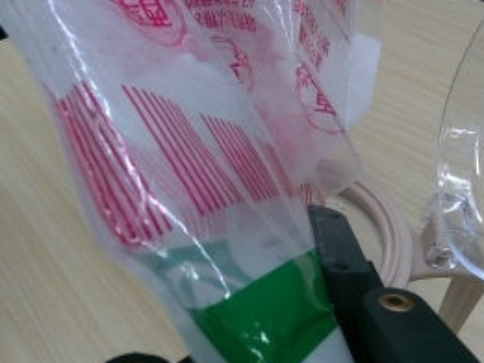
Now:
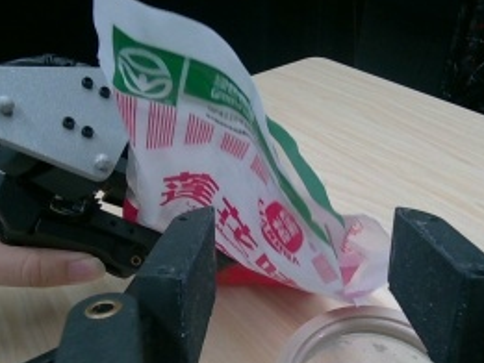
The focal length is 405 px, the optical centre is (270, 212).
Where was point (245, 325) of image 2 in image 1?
hidden
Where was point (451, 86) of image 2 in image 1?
out of view
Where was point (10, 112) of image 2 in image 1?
out of view
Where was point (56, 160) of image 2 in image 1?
out of view
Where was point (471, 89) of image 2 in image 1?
out of view
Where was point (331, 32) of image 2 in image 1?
out of view
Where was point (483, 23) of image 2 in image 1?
out of view
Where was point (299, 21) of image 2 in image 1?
out of view
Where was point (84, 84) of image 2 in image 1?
out of view
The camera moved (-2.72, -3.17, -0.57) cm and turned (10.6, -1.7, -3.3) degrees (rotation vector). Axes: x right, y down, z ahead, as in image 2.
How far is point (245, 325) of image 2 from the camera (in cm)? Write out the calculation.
Match in image 1: hidden, so can't triangulate
Estimated depth ~ 27.4 cm
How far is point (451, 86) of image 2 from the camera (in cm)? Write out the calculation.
Match in image 1: out of view, so can't triangulate
Estimated depth ~ 169.5 cm
